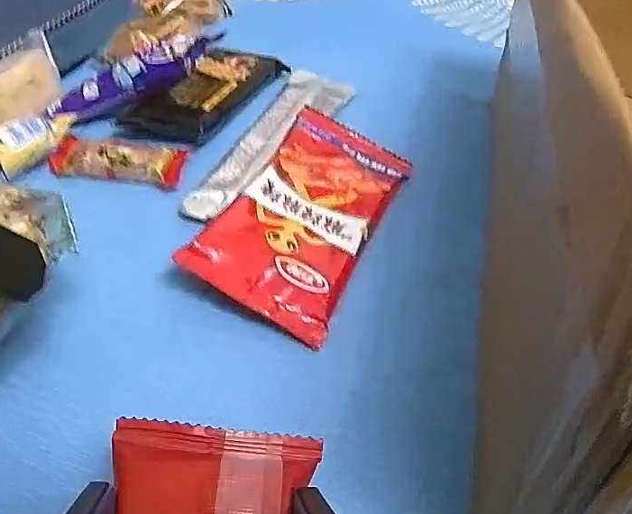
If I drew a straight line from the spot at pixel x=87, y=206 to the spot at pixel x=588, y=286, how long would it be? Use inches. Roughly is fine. Straight line: 9 in.
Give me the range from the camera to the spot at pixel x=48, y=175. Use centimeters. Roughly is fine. Maybe 33 cm.
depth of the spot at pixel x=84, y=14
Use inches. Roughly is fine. Approximately 18 in.
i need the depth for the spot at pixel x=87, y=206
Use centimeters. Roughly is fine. Roughly 31 cm from the viewpoint.
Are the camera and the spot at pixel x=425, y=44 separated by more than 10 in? yes
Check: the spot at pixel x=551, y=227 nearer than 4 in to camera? no
